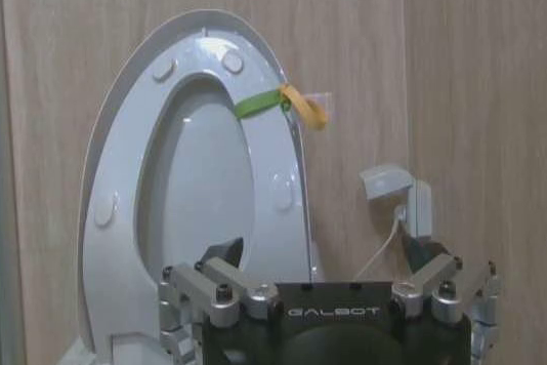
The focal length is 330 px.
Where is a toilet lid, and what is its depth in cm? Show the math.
Location: (209, 52)
Endpoints: (82, 185), (303, 167)
Apparent span = sqrt((303 - 82)^2 + (185 - 167)^2) = 222 px
True span: about 38.0 cm
Depth = focal length * true span / apparent span = 330 * 38.0 / 222 = 56.5 cm
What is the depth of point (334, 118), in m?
0.93
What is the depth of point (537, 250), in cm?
44.3
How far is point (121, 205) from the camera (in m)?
0.55
